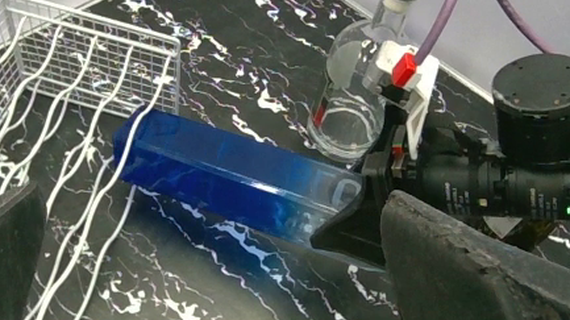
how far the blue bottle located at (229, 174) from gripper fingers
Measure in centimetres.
36.2
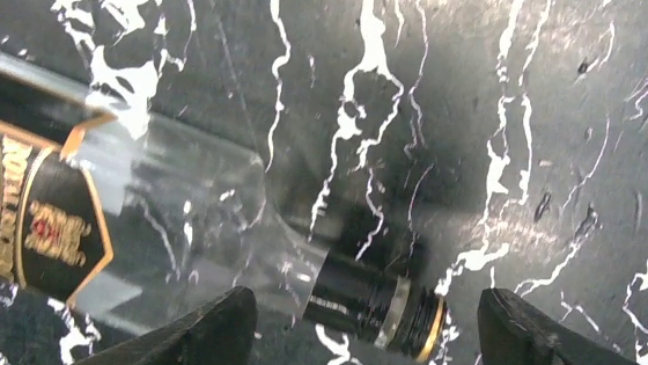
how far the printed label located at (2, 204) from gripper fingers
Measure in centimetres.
11.9
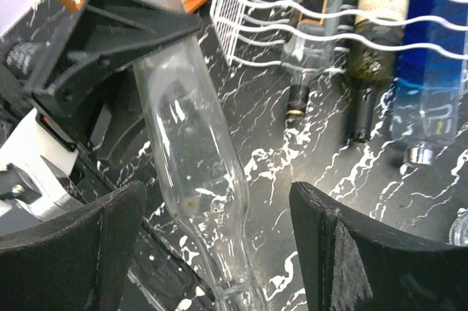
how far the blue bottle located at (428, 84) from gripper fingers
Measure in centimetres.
38.7
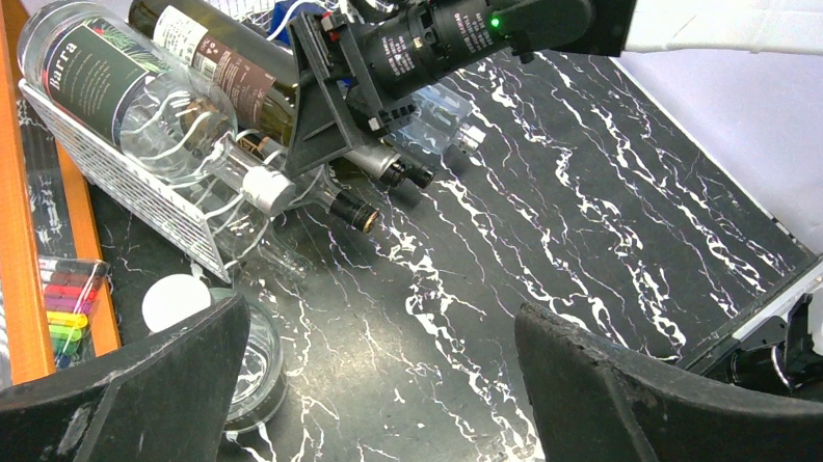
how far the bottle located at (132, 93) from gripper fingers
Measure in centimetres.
28.6
